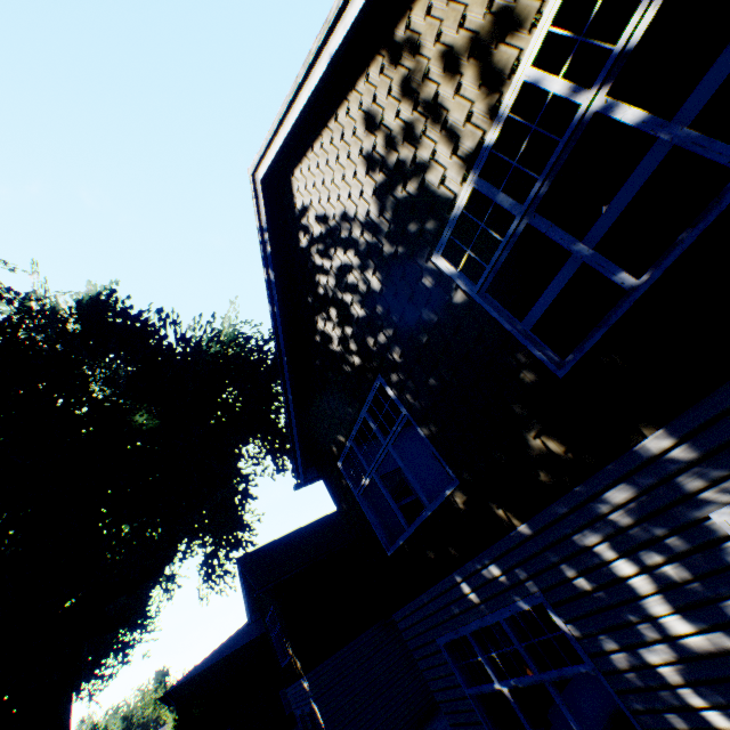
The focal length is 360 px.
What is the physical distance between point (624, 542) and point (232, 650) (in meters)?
38.6

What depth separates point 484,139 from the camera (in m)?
3.66

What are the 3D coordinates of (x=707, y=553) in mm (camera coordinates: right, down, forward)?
(2650, 1460, 2822)

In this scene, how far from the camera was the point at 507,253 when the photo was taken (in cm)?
375

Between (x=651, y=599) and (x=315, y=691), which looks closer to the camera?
(x=651, y=599)

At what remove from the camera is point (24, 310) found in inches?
770

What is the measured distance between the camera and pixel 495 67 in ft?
11.3

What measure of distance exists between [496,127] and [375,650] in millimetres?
18026

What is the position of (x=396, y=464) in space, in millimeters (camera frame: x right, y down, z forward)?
(810, 2578, 9430)

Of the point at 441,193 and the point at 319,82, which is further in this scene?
the point at 319,82

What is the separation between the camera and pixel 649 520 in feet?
10.2

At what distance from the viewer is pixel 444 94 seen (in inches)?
155

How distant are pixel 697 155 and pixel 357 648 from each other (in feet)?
61.0

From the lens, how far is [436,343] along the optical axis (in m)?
4.76

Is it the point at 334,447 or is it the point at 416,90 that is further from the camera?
the point at 334,447

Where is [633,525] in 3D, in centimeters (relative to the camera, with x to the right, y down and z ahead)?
(237, 141, 322)

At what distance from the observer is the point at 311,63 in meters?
4.99

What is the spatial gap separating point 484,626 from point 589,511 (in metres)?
2.74

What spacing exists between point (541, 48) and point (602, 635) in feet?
18.1

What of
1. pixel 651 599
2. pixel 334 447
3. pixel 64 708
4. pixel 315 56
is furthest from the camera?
pixel 64 708

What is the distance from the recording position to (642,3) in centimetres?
251

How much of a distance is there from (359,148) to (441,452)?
4.48 metres

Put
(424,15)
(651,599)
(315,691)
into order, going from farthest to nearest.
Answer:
(315,691), (424,15), (651,599)
